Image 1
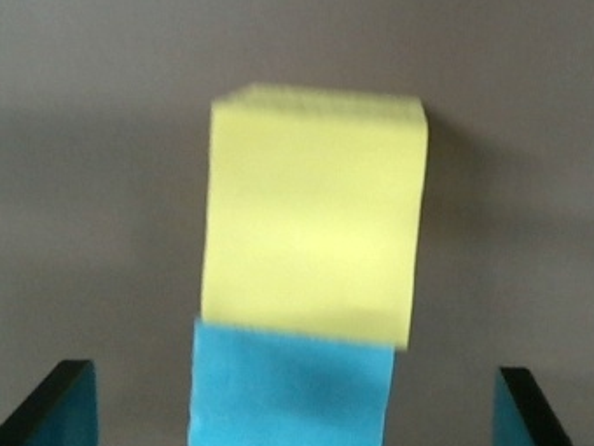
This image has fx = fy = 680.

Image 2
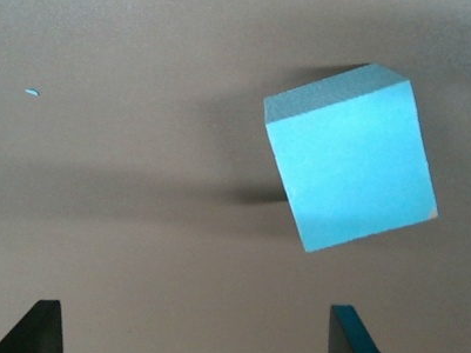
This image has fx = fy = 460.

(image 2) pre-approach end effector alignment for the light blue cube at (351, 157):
right: 2.4 in and up: 2.3 in
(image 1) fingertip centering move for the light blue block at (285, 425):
left: 0.2 in and down: 0.7 in
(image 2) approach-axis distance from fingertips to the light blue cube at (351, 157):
1.0 in
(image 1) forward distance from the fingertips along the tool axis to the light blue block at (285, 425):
0.8 in
